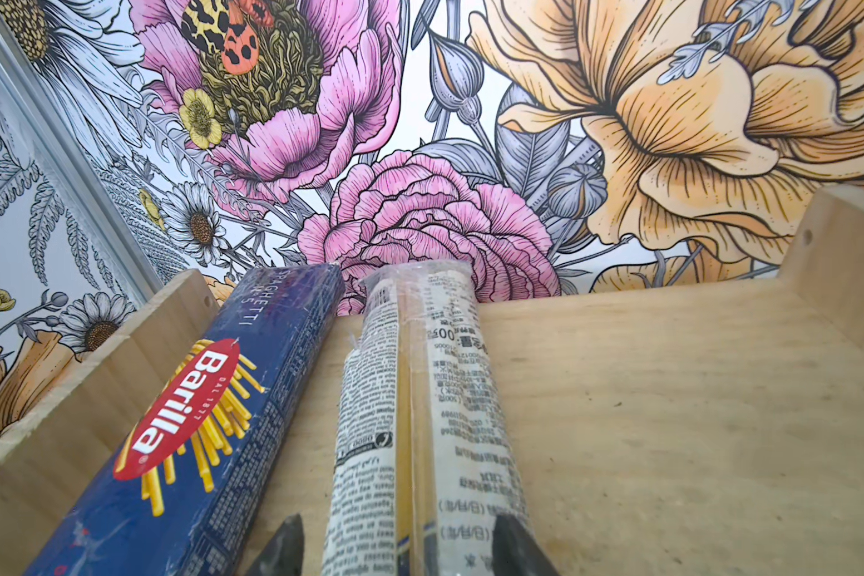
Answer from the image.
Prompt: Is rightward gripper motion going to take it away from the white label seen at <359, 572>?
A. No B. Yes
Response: B

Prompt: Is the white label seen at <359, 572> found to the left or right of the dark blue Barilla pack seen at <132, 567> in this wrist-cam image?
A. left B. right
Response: B

